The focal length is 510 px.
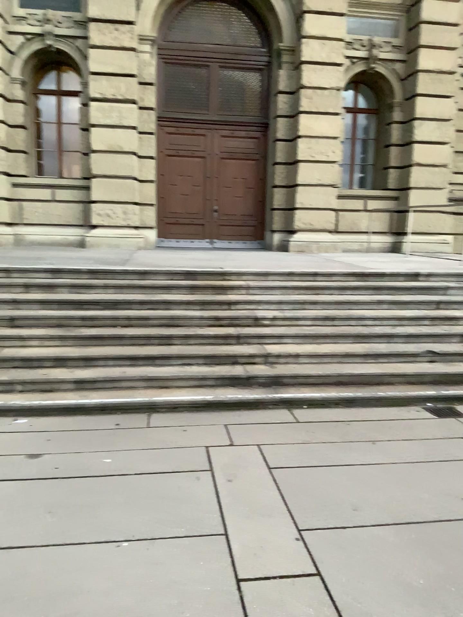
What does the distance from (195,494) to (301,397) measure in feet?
6.59

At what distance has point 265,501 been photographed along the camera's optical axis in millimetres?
3049

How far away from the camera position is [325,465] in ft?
11.7

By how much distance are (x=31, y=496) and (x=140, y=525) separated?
2.47 feet

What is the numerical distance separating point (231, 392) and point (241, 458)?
4.23 feet

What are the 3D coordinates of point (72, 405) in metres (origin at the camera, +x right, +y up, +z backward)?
(-1.42, -0.93, -4.61)

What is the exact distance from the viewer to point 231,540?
8.71 ft

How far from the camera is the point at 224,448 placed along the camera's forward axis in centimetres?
381

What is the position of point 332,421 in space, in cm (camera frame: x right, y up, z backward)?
(88, -103, -438)

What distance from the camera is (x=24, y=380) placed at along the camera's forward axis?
15.7 ft

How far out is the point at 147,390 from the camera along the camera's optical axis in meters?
4.87

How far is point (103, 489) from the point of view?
3152mm

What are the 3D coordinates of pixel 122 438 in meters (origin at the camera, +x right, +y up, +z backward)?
(-0.83, -1.06, -3.94)

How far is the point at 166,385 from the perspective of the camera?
16.2 feet

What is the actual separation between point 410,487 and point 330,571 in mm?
1083

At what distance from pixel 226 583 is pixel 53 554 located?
870mm

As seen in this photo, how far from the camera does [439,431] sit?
4.19 metres
